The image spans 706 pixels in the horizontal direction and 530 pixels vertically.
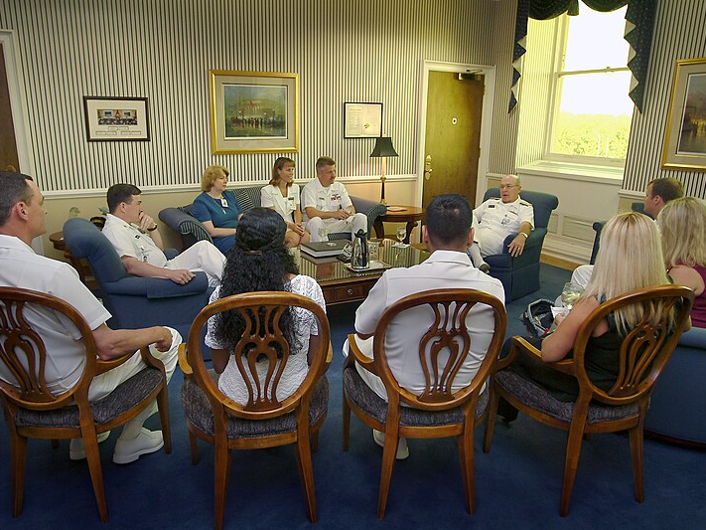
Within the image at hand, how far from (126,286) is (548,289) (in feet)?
12.0

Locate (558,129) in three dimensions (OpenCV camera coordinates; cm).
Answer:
(249, -164, 663)

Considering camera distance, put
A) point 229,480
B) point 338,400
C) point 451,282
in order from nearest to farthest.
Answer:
point 451,282, point 229,480, point 338,400

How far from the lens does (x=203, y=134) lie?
5.20 m

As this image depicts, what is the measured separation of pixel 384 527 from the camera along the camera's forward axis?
6.63ft

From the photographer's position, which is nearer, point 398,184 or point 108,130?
point 108,130

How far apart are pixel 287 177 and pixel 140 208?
6.26ft

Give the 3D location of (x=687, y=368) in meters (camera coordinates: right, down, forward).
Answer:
(1.48, 0.46, 2.42)

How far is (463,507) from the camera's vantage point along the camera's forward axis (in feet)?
7.03

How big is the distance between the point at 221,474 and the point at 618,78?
588 cm

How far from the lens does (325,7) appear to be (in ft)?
18.2

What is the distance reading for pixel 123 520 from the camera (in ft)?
6.60

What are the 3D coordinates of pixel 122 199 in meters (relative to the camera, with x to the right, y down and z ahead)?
(-1.37, -0.39, 3.18)

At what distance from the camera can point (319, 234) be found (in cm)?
515

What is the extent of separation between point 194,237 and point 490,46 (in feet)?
14.8

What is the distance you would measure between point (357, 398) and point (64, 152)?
382cm

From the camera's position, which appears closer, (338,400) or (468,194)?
(338,400)

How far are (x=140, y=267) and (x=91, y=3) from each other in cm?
271

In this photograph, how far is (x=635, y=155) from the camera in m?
5.38

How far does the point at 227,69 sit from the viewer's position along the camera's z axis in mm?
5182

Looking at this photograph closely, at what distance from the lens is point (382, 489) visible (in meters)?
2.03

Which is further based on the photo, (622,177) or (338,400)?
(622,177)

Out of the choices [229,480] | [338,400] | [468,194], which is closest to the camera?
[229,480]
